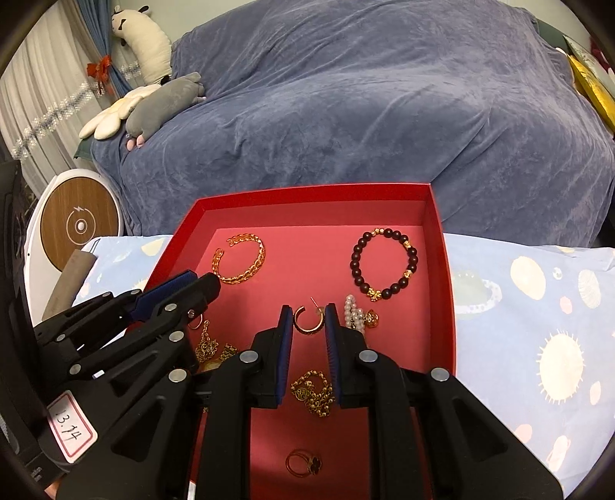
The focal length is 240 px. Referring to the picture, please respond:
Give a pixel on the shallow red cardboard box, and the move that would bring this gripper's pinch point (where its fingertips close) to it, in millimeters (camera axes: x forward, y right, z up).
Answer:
(442,246), offset (5, 85, 38)

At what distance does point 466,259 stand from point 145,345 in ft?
0.763

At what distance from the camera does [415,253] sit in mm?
183

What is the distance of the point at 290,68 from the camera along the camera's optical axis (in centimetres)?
71.5

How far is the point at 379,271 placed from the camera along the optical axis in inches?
7.38

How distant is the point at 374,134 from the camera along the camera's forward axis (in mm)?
504

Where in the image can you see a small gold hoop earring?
(308,319)

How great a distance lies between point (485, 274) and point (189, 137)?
2.708 ft

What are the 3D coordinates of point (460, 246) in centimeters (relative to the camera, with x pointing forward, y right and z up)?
(18.5, 14.0, 0.3)

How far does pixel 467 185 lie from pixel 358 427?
601mm

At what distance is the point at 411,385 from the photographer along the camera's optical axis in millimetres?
66

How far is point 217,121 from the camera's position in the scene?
2.044ft

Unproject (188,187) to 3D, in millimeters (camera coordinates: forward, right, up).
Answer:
(751, -426, 222)

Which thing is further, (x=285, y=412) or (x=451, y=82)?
(x=451, y=82)

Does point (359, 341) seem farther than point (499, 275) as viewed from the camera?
No

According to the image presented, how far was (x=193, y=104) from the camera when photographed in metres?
0.874

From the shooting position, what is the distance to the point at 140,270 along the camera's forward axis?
264 millimetres

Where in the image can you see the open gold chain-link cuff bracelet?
(240,264)

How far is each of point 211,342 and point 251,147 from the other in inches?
22.33

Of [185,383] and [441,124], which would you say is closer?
[185,383]
